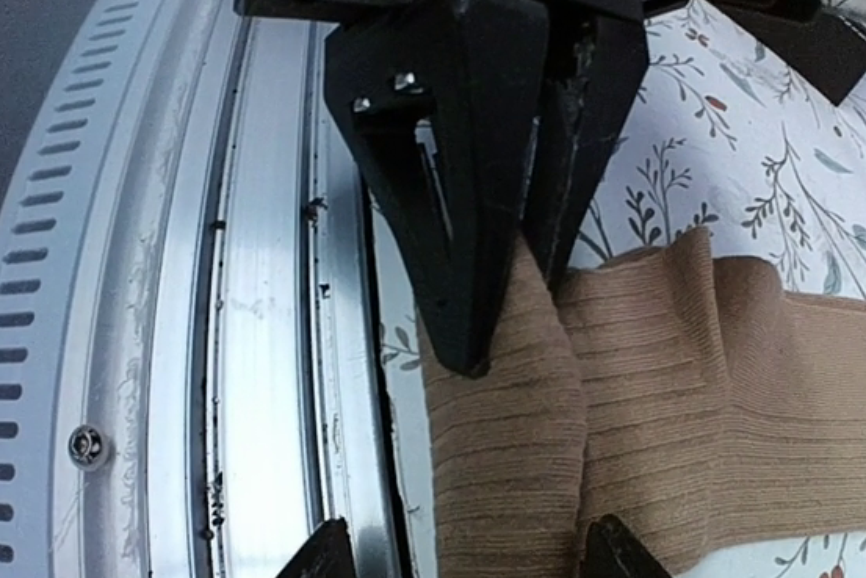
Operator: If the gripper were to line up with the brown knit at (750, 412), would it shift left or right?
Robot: From what I can see, right.
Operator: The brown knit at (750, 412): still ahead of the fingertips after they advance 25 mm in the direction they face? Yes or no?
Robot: yes
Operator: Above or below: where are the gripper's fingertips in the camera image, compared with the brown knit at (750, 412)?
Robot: The gripper's fingertips appear below the brown knit at (750, 412) in the camera image.
